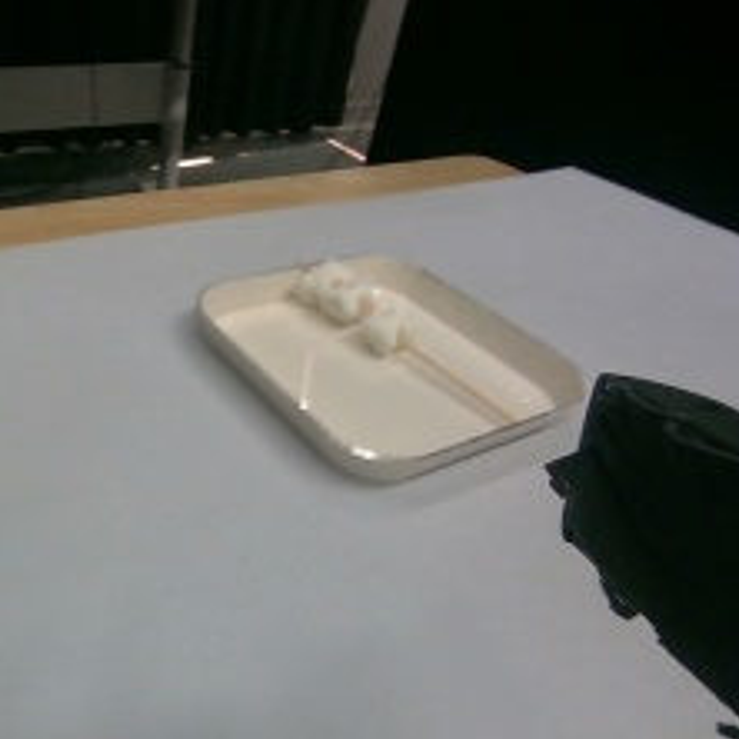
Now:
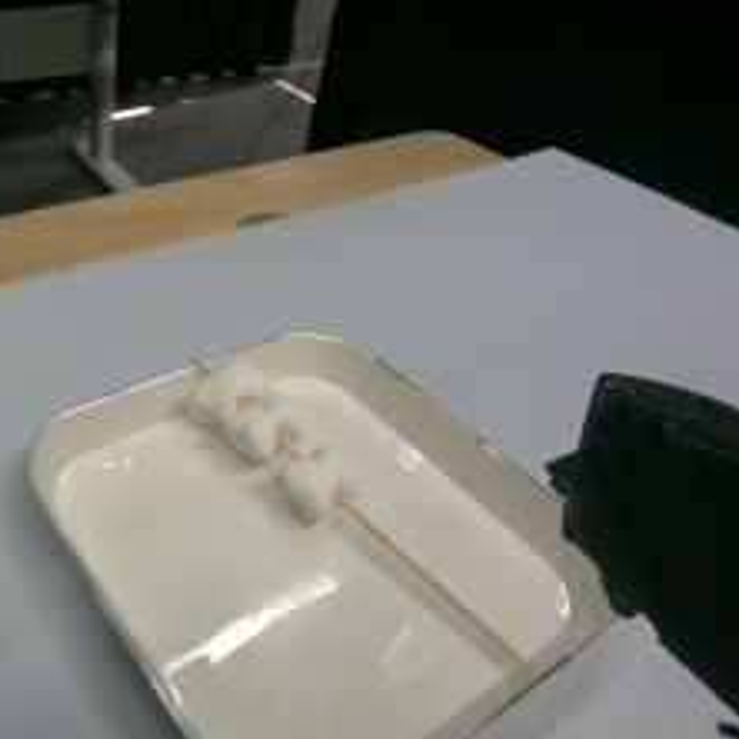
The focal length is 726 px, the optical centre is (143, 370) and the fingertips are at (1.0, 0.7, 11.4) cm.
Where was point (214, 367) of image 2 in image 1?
[314, 265]
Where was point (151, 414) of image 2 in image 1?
[271, 293]
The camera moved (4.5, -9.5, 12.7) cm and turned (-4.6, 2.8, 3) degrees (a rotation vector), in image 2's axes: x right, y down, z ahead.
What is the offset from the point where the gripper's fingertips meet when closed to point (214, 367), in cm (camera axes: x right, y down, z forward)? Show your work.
Same point in image 1: (314, 265)
Lens distortion: small
Without the rotation = (314, 265) rotated by (4.6, -2.8, -3) degrees = (272, 198)
Shift in y = 198 - 367 = -169 px
Pixels from centre = 198 - 370 = -172 px
Depth = (focal length · move down - pixels from centre · move ahead) / shift = (726 · (-9.5) - (-172) · 12.7) / (-169) = (-6897 - (-2184.4)) / (-169) = -4712.6 / (-169) = 27.9 cm
Right of the camera = (x - centre x) · depth / focal length = (214 - 143) · 27.9 / 726 = 2.7 cm
Down from the camera = (y - centre y) · depth / focal length = (367 - 370) · 27.9 / 726 = -0.1 cm
From the fingertips = (right, down, depth) - fingertips = (2.7, -0.1, 27.9) - (1.0, 0.7, 11.4) = (1.7, -0.8, 16.5) cm
Between the fingers? no
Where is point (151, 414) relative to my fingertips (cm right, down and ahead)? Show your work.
Same point in image 1: (271, 293)
Lens distortion: small
Without the rotation = (271, 293) rotated by (4.6, -2.8, -3) degrees = (230, 228)
Shift in y = 228 - 414 = -186 px
Pixels from centre = 228 - 370 = -142 px
Depth = (focal length · move down - pixels from centre · move ahead) / shift = (726 · (-9.5) - (-142) · 12.7) / (-186) = (-6897 - (-1803.4)) / (-186) = -5093.6 / (-186) = 27.4 cm
Right of the camera = (x - centre x) · depth / focal length = (151 - 143) · 27.4 / 726 = 0.3 cm
Down from the camera = (y - centre y) · depth / focal length = (414 - 370) · 27.4 / 726 = 1.7 cm
From the fingertips = (right, down, depth) - fingertips = (0.3, 1.7, 27.4) - (1.0, 0.7, 11.4) = (-0.7, 1.0, 16.0) cm
Between the fingers? no
